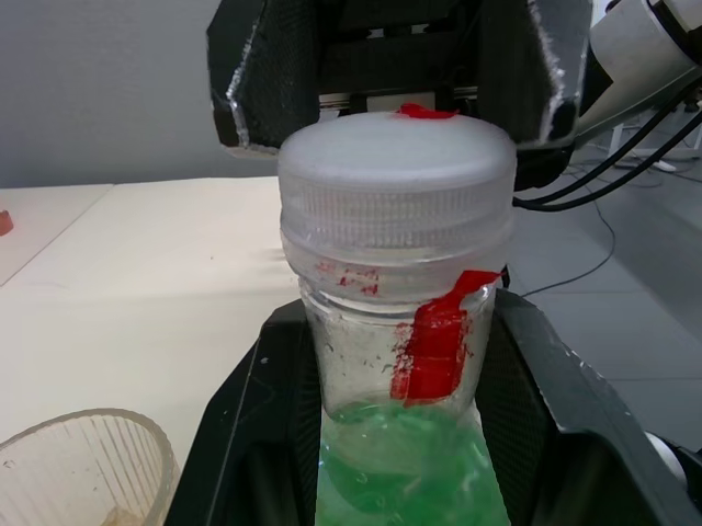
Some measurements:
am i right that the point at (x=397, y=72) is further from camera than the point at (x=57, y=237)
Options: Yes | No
No
